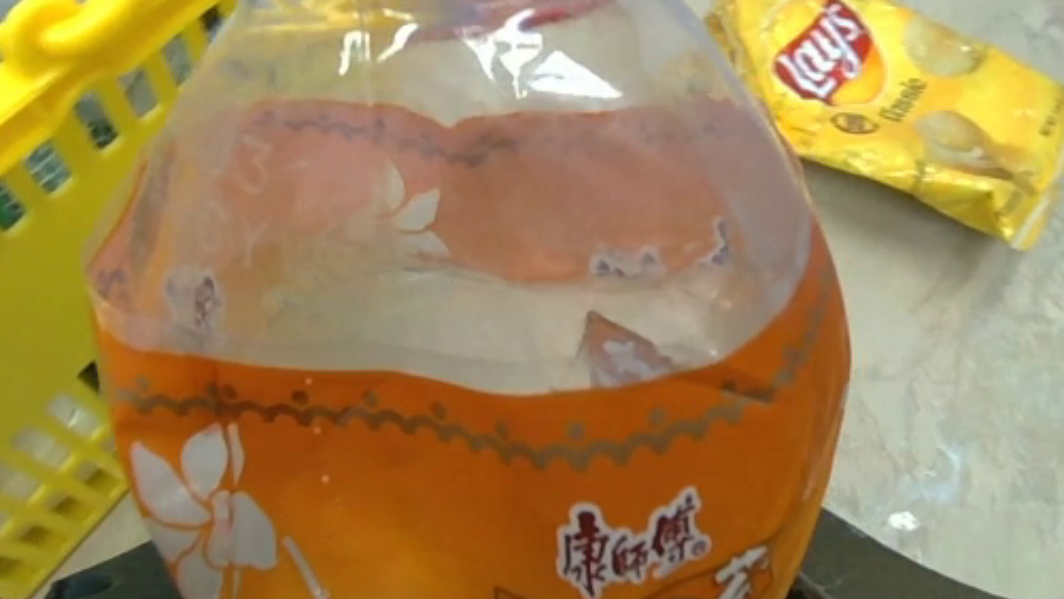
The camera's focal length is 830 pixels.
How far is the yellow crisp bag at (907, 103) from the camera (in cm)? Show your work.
Real size: about 22.0 cm
Edges: (709, 17), (1063, 172)
Size in the image = sqrt((1063 - 709)^2 + (172 - 17)^2) = 386 px
Distance = focal length * real size / size in the image = 830 * 22.0 / 386 = 47.3 cm
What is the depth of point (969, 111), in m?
0.483
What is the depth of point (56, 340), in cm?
26.9
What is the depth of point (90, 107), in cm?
23.1
